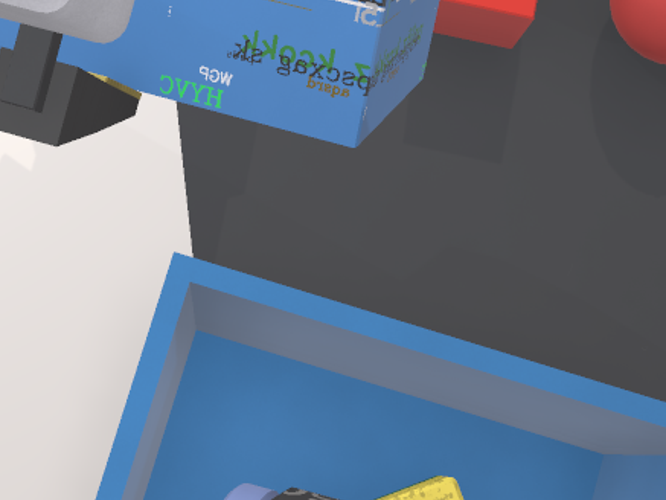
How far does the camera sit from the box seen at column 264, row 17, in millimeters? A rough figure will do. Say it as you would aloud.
Four hundred eighteen millimetres
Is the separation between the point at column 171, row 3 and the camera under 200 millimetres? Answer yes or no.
No
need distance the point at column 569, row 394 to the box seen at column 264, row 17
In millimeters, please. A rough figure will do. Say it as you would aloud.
One hundred fifty-one millimetres
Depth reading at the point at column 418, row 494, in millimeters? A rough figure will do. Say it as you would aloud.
Five hundred forty-two millimetres
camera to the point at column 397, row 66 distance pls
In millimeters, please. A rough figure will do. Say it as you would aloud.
Four hundred fifty-one millimetres
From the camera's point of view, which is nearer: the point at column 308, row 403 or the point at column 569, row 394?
The point at column 569, row 394
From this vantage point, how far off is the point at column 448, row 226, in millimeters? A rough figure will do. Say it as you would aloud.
Five hundred ninety-five millimetres
